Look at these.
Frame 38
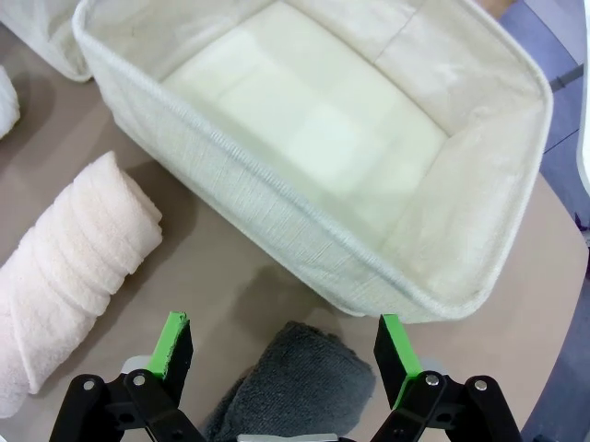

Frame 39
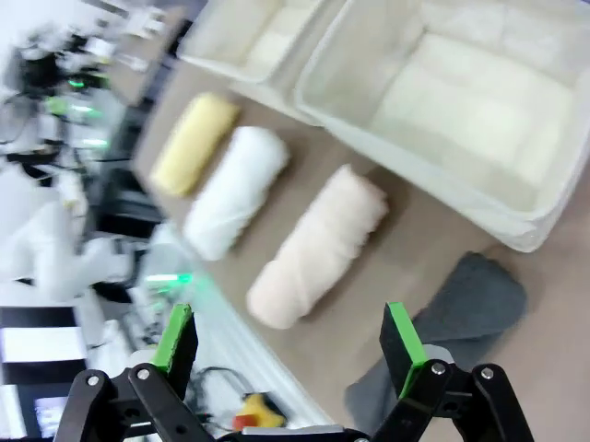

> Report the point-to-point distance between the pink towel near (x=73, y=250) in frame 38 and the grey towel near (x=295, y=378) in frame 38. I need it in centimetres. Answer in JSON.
{"value_cm": 15.2}
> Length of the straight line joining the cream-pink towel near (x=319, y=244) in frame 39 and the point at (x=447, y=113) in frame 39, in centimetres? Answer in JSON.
{"value_cm": 22.0}
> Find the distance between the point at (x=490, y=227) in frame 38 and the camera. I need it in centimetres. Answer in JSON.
{"value_cm": 17.0}
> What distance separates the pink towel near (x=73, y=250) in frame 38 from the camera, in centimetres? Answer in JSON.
{"value_cm": 16.5}
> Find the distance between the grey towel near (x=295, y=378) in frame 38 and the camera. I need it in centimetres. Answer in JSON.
{"value_cm": 18.6}
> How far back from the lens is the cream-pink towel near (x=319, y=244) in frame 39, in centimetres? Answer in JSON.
{"value_cm": 37.0}
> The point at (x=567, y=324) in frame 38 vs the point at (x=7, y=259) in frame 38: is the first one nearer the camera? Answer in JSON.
{"value": false}
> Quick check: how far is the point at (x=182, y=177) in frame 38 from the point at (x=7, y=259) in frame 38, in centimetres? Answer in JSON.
{"value_cm": 17.8}
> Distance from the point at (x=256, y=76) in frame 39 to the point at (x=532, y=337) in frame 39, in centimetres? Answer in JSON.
{"value_cm": 59.5}
